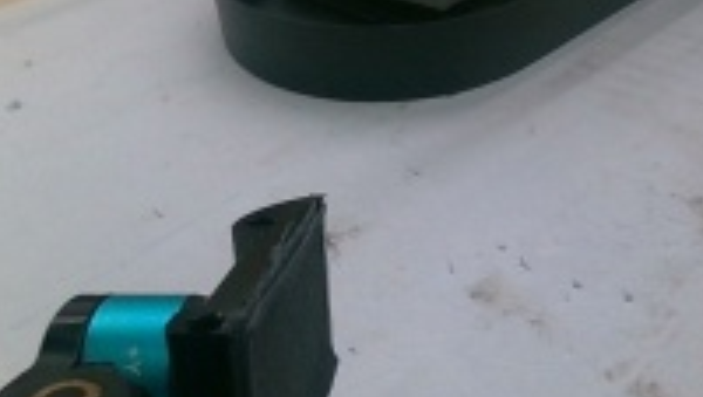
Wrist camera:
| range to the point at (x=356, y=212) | 24.0 centimetres |
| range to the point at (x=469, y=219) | 23.0 centimetres |
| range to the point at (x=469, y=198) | 23.8 centimetres |
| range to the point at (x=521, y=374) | 18.3 centimetres |
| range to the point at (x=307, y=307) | 9.7 centimetres |
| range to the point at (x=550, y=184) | 24.0 centimetres |
